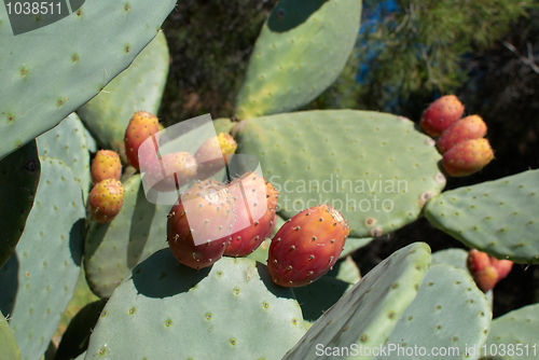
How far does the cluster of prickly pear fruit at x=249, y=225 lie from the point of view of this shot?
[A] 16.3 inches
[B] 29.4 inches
[A] 16.3 inches
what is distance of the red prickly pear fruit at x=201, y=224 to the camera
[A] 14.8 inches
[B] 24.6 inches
[A] 14.8 inches
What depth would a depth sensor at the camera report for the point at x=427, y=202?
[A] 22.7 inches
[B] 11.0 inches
[A] 22.7 inches
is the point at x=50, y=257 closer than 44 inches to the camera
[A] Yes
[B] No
[A] Yes
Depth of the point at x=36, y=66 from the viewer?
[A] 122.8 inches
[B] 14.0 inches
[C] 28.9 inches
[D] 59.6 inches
[B] 14.0 inches
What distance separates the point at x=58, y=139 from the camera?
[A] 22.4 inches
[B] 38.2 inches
[A] 22.4 inches
